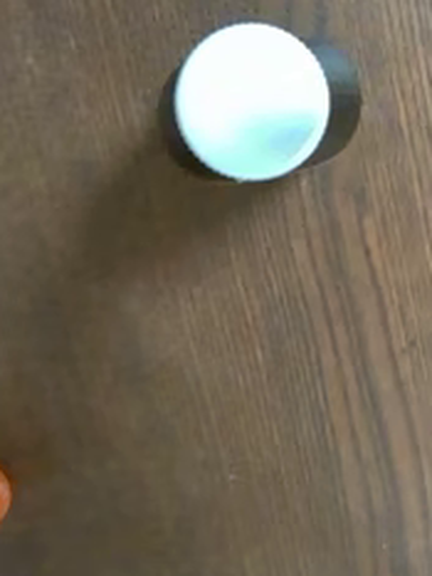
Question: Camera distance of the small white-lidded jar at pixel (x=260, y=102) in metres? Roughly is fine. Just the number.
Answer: 0.15

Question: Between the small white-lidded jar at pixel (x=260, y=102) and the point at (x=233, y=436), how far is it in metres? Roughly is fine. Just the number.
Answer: 0.16

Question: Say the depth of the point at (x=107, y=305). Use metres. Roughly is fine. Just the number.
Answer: 0.28

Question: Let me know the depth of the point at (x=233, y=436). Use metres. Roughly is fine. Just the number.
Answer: 0.28

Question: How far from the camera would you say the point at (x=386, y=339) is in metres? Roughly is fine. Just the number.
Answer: 0.27

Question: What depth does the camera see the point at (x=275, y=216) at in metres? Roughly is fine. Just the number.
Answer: 0.27

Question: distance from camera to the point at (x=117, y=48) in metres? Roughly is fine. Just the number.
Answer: 0.26

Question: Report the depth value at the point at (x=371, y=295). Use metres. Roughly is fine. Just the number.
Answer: 0.27

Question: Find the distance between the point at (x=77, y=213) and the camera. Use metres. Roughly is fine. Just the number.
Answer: 0.27

